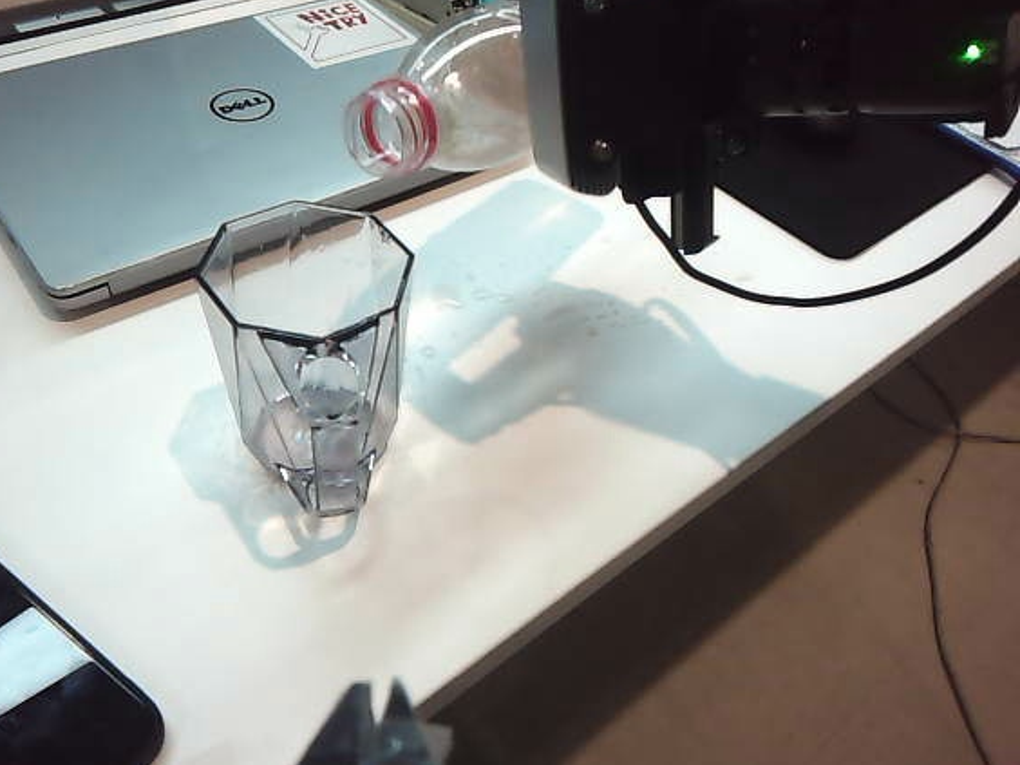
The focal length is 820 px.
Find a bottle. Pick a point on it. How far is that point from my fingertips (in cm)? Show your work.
Where the fingertips would meet: at (376, 716), depth: about 9.5 cm
Bottle: at (451, 109), depth: about 30.1 cm
Ahead = object depth - fingertip depth = 30.1 - 9.5 = 20.6 cm
Right of the fingertips: about 0.7 cm
Down from the fingertips: about -14.0 cm
Distance = sqrt(ahead^2 + right^2 + down^2) = sqrt(20.6^2 + 0.7^2 + (-14.0)^2) = 24.9 cm
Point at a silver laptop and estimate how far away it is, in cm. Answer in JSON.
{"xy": [113, 158], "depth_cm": 47.7}
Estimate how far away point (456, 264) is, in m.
0.472
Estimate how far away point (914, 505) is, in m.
1.372
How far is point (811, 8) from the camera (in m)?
0.269
